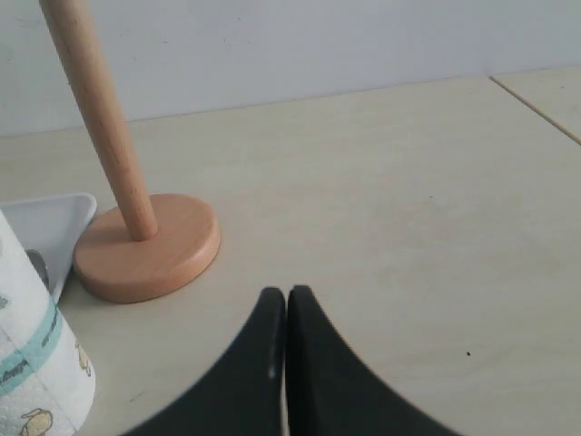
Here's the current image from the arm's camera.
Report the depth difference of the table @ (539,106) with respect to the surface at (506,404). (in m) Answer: 0.320 m
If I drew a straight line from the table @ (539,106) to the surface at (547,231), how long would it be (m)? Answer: 0.268 m
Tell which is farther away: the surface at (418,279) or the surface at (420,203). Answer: the surface at (420,203)
